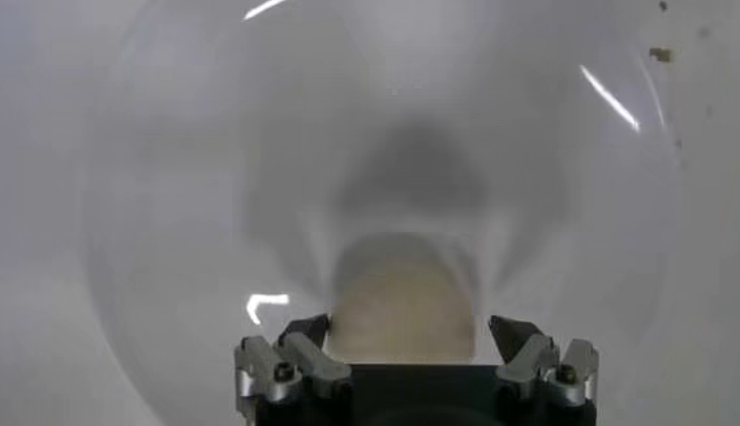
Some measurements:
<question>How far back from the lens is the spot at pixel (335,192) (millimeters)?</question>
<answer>About 242 millimeters.</answer>
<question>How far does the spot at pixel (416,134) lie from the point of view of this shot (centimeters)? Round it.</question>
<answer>Looks like 24 centimeters.</answer>
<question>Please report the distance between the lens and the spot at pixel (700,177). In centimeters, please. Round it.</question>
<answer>Depth: 26 centimeters.</answer>
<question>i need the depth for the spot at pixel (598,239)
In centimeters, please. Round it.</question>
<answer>25 centimeters, roughly.</answer>
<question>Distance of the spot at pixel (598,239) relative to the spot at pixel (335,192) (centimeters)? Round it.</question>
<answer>Around 16 centimeters, point to point.</answer>
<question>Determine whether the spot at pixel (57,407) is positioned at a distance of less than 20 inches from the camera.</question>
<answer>yep</answer>
